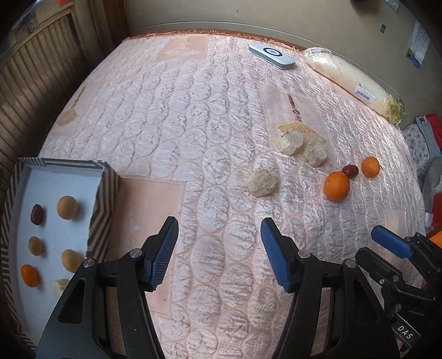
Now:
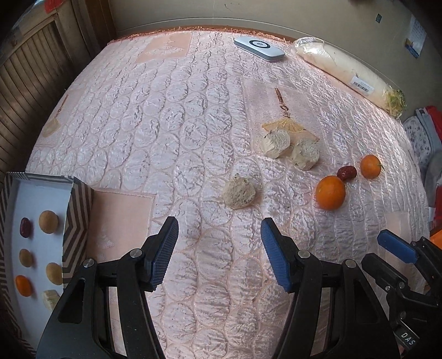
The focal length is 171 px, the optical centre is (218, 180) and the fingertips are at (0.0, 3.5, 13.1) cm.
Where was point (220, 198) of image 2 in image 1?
[244, 186]
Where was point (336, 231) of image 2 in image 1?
[342, 221]
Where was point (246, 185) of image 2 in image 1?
[269, 176]
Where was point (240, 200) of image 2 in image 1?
[263, 188]
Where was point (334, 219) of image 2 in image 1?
[339, 210]
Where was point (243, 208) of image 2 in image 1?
[264, 196]
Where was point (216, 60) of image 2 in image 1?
[234, 64]
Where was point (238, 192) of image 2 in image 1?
[262, 181]
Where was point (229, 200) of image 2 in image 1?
[254, 188]
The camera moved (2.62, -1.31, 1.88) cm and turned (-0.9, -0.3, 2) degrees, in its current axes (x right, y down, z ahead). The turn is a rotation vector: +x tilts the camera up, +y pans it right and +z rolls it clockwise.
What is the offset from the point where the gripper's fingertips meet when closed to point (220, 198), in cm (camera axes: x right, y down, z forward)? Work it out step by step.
Match in image 1: (244, 186)
Lens distortion: small
Without the rotation = (244, 186) rotated by (0.9, 0.3, -2) degrees = (245, 182)
Shift in x = 245 − 220 = 25 px
Pixels from centre = 245 − 218 = 27 px
Depth = (focal length × move right − pixels from centre × move ahead) ÷ shift = (171 × 2.62 − 27 × 1.88) ÷ 25 = (448.02 − 50.76) ÷ 25 = 397.26 ÷ 25 = 15.9 cm
Right of the camera = (x − centre x) × depth ÷ focal length = (220 − 218) × 15.9 ÷ 171 = 0.2 cm
Down from the camera = (y − centre y) × depth ÷ focal length = (198 − 180) × 15.9 ÷ 171 = 1.7 cm
From the fingertips = (right, down, depth) − fingertips = (0.2, 1.7, 15.9) − (0.0, 3.5, 13.1) = (0.2, -1.8, 2.8) cm
Between the fingers? no
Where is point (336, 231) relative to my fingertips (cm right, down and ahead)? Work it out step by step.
Match in image 1: (342, 221)
Lens distortion: too large to triangulate
Estimated depth ≈ 14.4 cm
Right of the camera ≈ 12.6 cm
Down from the camera ≈ 5.4 cm
From the fingertips = (right, down, depth) − fingertips = (12.6, 5.4, 14.4) − (0.0, 3.5, 13.1) = (12.6, 1.9, 1.3) cm
Between the fingers? no
